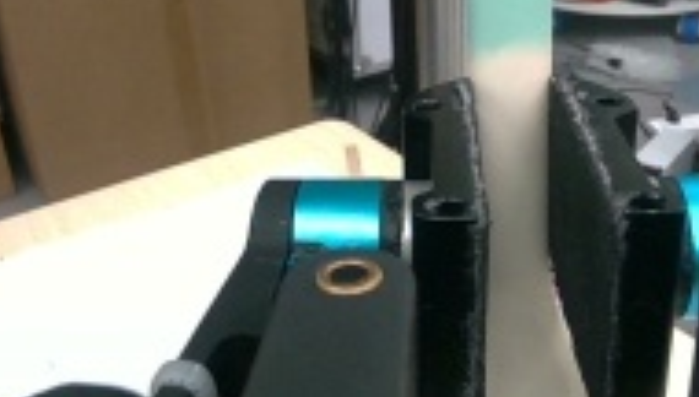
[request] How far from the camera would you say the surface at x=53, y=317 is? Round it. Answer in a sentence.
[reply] It's 0.6 m away.
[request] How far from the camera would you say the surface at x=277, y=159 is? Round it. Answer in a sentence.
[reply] It's 0.8 m away.
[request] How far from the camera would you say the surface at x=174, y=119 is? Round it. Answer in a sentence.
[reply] It's 2.1 m away.
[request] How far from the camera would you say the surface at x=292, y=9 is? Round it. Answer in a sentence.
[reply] It's 2.1 m away.
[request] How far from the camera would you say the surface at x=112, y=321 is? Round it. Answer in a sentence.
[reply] It's 0.6 m away.
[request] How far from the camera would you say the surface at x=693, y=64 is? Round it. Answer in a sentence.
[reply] It's 2.6 m away.
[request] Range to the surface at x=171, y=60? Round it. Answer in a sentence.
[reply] The depth is 2.0 m.
